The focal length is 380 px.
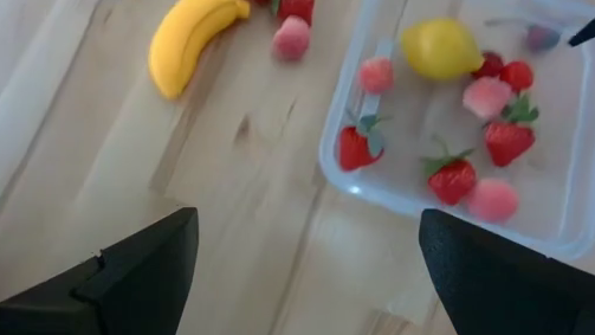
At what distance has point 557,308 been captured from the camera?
2.56 inches

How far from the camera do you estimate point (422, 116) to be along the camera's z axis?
30.5 cm

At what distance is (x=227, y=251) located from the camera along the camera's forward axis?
0.271 meters

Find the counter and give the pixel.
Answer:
(37,154)

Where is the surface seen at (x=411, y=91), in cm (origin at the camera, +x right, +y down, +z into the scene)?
(8.9, -6.0, 30.8)

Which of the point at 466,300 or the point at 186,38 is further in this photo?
the point at 186,38

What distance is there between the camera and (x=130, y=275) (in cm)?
6.6

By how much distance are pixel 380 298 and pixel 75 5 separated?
1.064 feet

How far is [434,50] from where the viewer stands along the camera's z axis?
0.275 m

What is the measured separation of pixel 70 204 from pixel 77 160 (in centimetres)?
3.2

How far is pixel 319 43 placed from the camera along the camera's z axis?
1.007ft

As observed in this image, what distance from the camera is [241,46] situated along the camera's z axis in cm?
29.9

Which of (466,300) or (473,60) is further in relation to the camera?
(473,60)

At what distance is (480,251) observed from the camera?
0.083 m

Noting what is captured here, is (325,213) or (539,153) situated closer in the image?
(325,213)

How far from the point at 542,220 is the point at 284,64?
0.758 feet

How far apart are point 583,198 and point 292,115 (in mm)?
235

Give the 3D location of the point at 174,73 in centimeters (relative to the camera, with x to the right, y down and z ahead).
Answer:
(-8.7, -6.6, 26.2)
